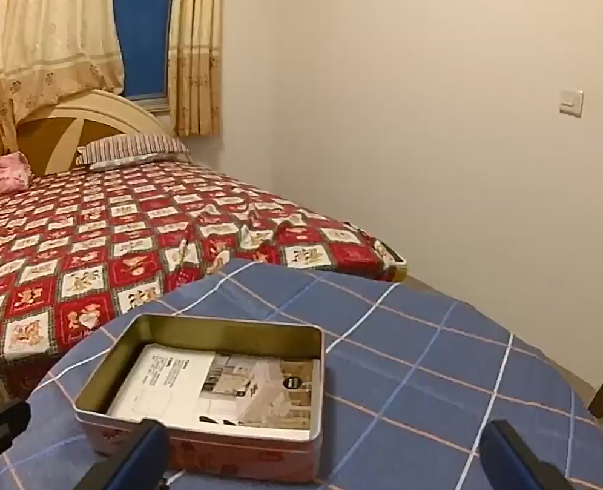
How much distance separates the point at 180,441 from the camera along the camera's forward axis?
0.23m

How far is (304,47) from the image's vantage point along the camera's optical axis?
2132 millimetres

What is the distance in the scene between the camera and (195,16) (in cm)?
200.5

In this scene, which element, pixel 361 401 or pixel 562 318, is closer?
pixel 361 401

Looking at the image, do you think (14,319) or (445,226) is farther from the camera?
(445,226)

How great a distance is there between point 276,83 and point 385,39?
102.5 centimetres

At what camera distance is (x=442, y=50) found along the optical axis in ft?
4.48

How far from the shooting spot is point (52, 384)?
11.80 inches

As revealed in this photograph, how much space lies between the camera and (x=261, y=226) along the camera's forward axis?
76.4 cm

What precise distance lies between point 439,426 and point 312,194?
2080 mm

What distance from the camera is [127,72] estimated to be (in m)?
2.02

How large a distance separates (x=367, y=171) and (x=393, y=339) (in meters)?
1.56

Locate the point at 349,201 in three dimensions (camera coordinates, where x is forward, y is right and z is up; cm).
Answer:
(203.6, 26.2, 24.5)

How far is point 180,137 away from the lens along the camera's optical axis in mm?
2324

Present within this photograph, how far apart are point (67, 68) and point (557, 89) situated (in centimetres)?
240.0

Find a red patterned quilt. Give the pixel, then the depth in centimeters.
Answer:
(30, 280), 51.8 centimeters

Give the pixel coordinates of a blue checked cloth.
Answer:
(424, 401)

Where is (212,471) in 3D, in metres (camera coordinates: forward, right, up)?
(0.234, -0.070, -0.166)

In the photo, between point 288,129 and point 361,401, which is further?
point 288,129

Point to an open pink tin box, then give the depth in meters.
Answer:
(236, 459), 0.228 meters
